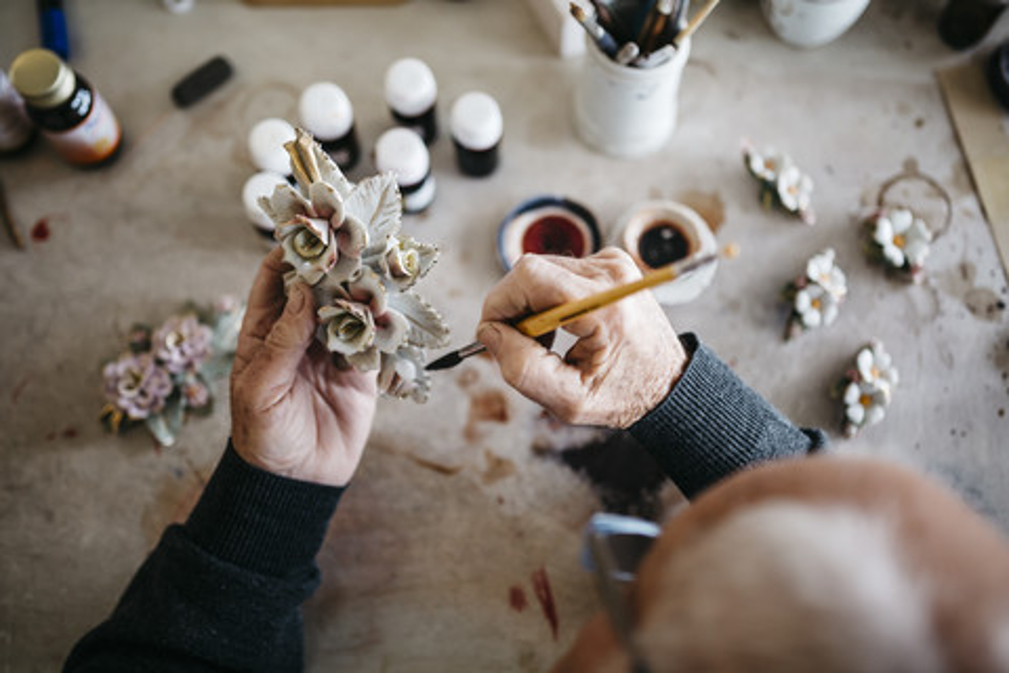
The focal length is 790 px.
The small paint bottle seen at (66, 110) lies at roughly 56 cm from the camera.
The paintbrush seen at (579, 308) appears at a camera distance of 40 cm.
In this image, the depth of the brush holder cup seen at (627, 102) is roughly 57 cm.
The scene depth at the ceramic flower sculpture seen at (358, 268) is 39 cm.
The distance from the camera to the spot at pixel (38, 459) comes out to 56 cm.
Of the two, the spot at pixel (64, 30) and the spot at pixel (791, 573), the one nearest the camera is the spot at pixel (791, 573).
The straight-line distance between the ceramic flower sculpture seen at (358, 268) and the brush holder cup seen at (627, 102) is 27 cm.
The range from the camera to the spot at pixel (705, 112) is 64 cm.
